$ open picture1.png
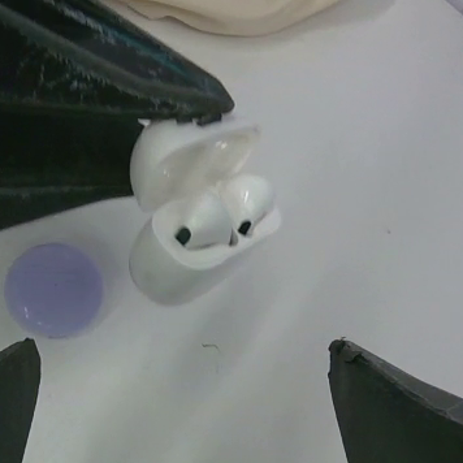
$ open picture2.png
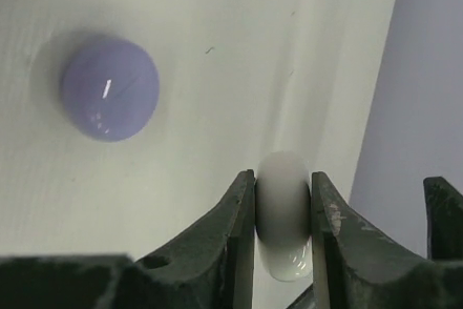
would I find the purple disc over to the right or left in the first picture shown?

left

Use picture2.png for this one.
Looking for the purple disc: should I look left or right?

left

